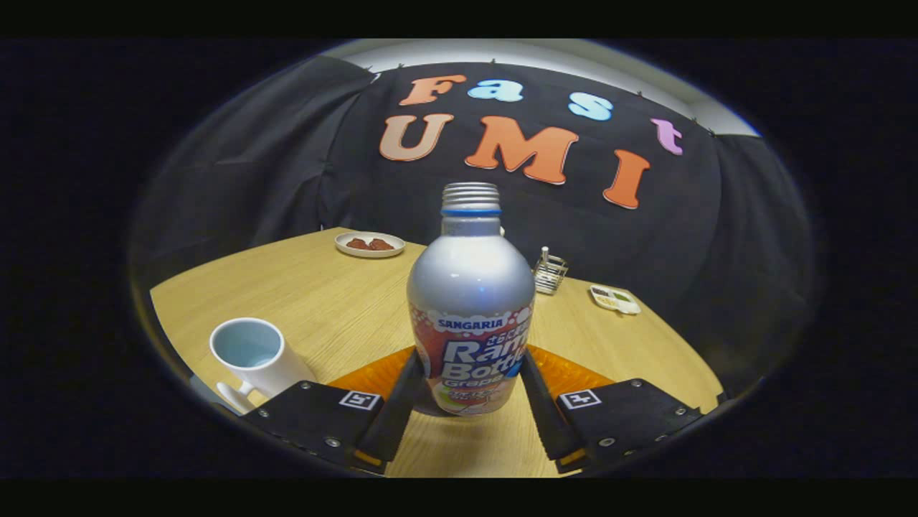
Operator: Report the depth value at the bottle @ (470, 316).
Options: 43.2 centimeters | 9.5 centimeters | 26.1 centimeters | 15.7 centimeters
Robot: 9.5 centimeters
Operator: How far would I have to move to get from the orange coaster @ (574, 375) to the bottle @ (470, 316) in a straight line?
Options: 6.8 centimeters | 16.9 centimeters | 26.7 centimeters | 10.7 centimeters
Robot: 6.8 centimeters
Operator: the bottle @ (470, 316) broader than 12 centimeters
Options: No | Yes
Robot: No
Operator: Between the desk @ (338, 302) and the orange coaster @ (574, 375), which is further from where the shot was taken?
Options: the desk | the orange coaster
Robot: the desk
